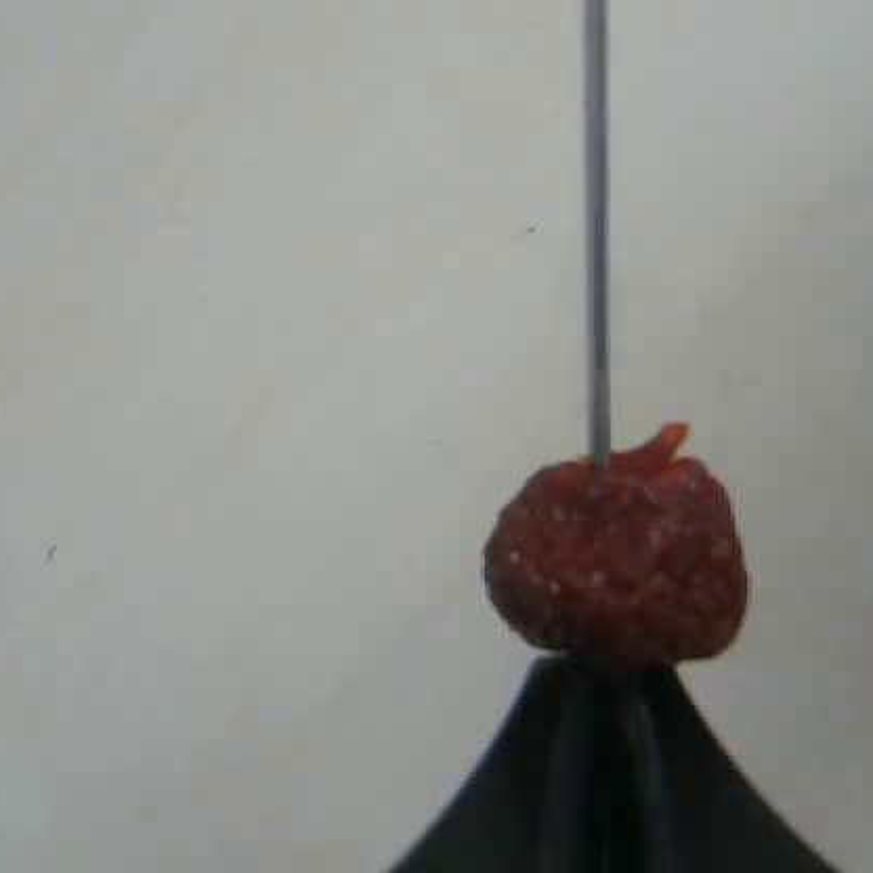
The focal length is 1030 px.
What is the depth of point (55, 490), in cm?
30.3
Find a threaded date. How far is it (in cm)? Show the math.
Location: (615, 563)
Edges: (496, 608), (736, 525)
Span in the image = √((736 - 496)² + (608 - 525)²) = 254 px
Physical span ≈ 2.7 cm
Distance = focal length · physical span / span in the image = 1030 · 2.7 / 254 = 10.9 cm
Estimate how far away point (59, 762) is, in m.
0.302
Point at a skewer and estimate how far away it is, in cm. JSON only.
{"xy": [594, 210], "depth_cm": 24.4}
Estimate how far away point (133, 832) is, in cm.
29.2
